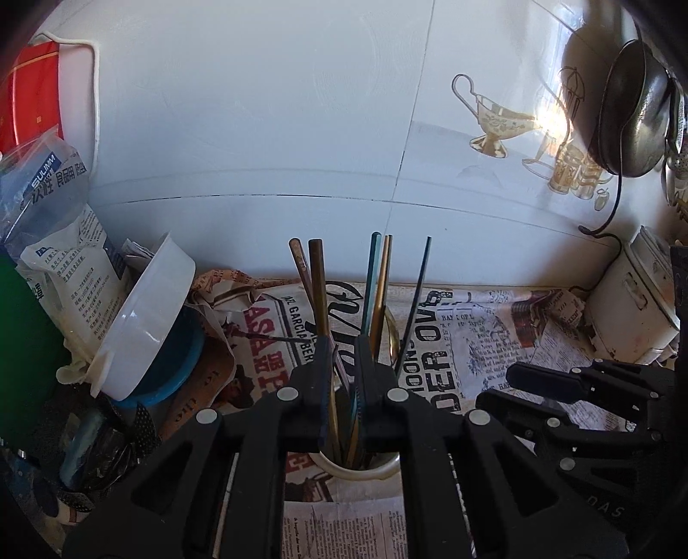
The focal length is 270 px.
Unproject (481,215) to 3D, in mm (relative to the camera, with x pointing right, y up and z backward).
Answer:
(177, 80, -303)

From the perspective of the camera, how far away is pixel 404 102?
206mm

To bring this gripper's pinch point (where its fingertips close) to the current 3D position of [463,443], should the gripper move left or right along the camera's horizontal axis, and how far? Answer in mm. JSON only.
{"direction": "right", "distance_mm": 35}

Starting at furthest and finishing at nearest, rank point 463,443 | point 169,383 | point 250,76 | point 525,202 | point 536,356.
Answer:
point 536,356
point 525,202
point 169,383
point 250,76
point 463,443

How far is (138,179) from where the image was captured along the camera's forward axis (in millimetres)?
224

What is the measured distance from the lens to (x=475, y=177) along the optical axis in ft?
0.870

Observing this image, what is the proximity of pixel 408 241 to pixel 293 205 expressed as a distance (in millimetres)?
149

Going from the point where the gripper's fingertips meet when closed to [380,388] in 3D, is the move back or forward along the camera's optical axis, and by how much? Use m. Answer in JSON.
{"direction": "back", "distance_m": 0.046}

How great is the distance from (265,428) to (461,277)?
37.7 cm

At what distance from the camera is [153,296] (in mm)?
169

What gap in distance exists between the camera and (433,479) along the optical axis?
0.045 meters

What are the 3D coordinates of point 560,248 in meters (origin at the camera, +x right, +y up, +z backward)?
(0.380, 0.051, -0.351)

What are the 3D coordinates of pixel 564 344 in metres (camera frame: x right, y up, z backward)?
(0.437, -0.133, -0.378)

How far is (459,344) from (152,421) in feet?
1.351

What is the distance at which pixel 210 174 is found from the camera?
241 mm

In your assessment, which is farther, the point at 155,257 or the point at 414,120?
the point at 414,120

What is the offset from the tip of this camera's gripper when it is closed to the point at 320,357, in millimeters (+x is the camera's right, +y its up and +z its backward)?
(-9, 3, 29)

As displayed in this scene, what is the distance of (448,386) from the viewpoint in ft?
1.033

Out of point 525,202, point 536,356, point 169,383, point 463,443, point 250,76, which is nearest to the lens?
point 463,443

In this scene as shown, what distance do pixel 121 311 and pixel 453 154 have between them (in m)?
0.338

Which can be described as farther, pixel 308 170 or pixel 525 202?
pixel 525 202

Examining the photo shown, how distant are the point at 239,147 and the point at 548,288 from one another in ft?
1.835

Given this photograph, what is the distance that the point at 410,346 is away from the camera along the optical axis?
14.01 inches

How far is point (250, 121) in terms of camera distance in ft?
0.684

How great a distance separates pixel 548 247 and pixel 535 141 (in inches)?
8.00

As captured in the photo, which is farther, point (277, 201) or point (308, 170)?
point (277, 201)

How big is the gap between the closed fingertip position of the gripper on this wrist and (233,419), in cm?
7.2
